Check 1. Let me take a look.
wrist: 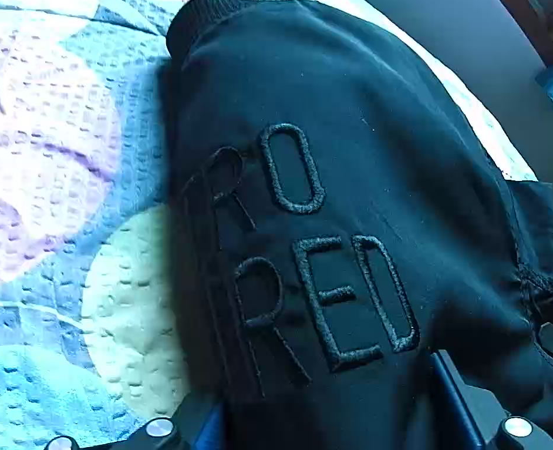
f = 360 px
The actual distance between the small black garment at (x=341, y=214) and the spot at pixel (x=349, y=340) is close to 3.5 centimeters.
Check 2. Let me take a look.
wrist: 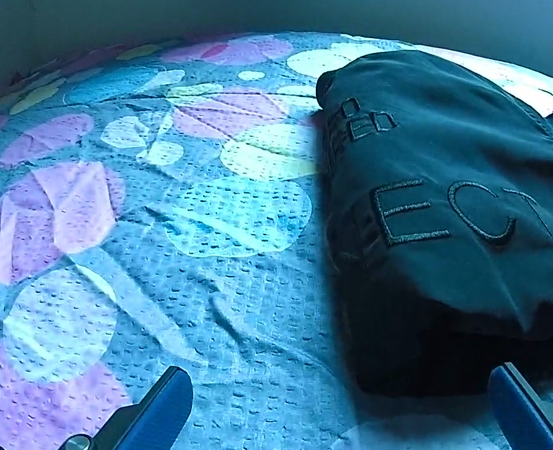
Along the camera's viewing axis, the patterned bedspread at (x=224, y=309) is 18.8 centimeters out.
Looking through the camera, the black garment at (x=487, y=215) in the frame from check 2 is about 14.8 centimeters away.
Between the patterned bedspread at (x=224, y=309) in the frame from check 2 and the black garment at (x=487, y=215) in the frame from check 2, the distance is 14.1 centimeters.
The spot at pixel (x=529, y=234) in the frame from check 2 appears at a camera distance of 14.1 centimeters.
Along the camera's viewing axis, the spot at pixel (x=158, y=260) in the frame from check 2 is 22.2 centimeters out.
